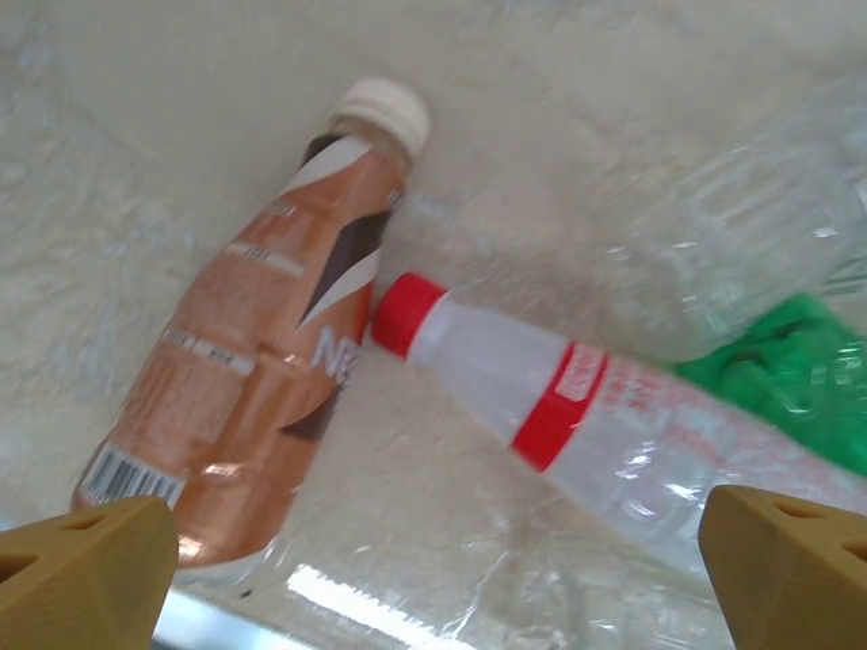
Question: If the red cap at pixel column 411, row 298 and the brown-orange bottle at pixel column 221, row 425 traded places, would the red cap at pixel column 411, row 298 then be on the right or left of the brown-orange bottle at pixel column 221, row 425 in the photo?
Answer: left

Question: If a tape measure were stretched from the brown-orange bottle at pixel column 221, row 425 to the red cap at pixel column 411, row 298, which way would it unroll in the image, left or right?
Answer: right

